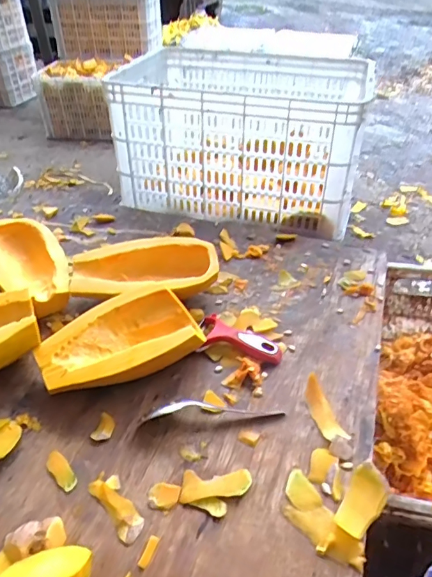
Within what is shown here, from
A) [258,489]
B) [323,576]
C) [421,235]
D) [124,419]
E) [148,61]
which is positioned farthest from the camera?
[421,235]

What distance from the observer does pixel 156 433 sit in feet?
1.69

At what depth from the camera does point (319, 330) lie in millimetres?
654

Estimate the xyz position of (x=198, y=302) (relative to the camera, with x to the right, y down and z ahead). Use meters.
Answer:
(-0.026, 0.021, 0.693)

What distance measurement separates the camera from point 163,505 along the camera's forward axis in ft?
1.48

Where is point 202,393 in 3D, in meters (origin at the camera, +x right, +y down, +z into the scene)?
(-0.017, 0.129, 0.565)

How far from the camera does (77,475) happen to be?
478mm

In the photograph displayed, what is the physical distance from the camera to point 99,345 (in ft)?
1.92

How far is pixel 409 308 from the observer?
1.00 m

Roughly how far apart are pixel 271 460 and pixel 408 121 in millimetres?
2515

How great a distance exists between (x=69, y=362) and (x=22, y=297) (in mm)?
119

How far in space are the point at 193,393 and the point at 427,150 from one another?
199.3cm

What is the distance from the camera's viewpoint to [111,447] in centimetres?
50.4

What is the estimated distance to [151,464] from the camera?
0.49 metres

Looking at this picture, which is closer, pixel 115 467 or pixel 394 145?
pixel 115 467

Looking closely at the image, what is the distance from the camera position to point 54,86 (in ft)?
7.13

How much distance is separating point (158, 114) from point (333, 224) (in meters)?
0.41

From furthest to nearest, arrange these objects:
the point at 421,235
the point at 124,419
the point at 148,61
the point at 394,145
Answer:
the point at 394,145, the point at 421,235, the point at 148,61, the point at 124,419

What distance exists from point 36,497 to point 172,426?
15.4cm

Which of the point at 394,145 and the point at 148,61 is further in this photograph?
the point at 394,145

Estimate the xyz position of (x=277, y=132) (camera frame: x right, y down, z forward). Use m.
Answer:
(0.113, -0.287, 0.851)

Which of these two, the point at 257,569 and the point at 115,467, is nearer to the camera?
the point at 257,569
